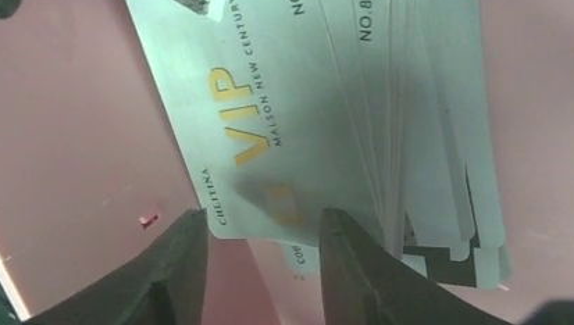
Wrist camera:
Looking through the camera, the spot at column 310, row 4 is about 5.5 in away.
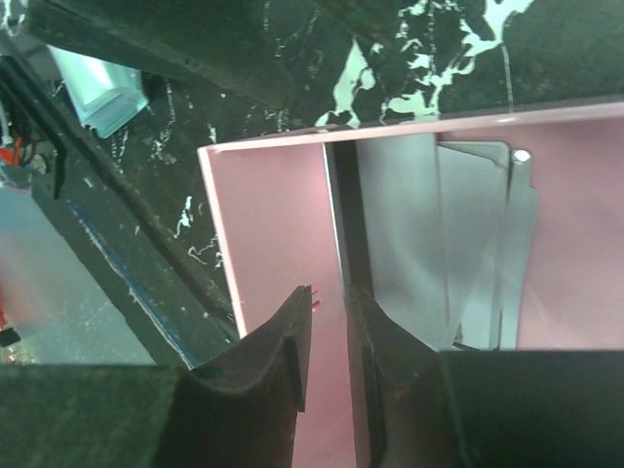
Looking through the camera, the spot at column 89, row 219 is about 16.3 in away.
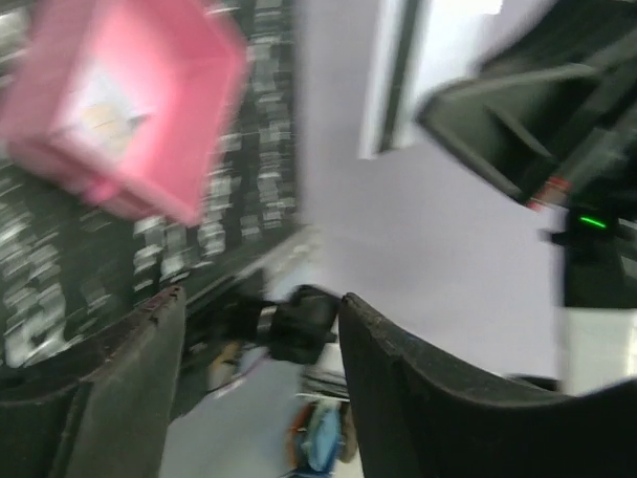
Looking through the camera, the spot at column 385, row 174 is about 29.2 in away.
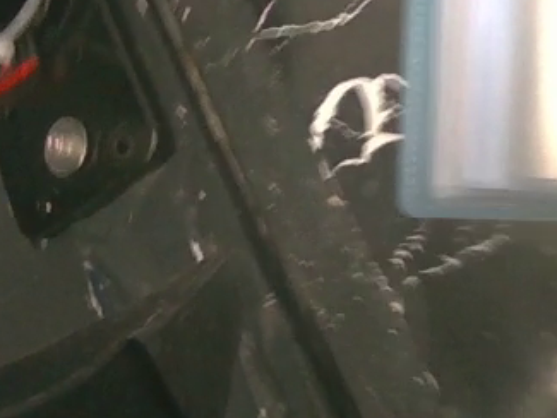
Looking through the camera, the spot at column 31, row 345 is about 11.5 in away.
